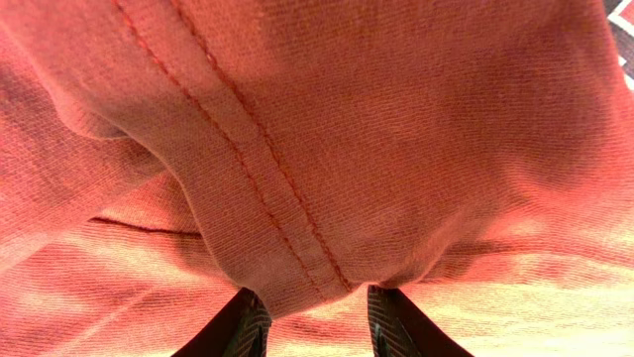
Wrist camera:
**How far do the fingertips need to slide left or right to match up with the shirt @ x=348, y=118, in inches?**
Right by 0.3 inches

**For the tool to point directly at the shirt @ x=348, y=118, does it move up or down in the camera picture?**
Up

